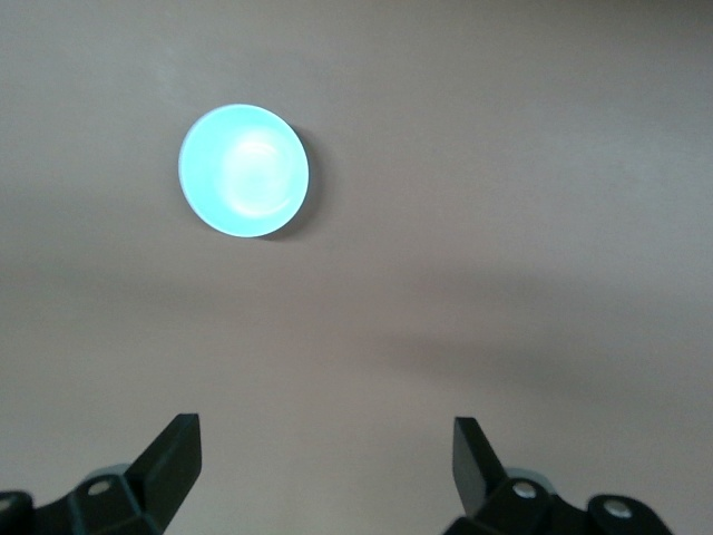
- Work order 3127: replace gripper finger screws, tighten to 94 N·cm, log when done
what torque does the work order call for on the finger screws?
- It calls for 94 N·cm.
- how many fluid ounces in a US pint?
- 16 fluid ounces
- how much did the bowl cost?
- can't tell from the photo
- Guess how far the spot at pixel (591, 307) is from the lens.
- roughly 18.2 inches
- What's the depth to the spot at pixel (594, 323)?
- roughly 18.3 inches
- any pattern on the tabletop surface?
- no, plain apart from soft shadows
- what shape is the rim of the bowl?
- round, roughly a circle
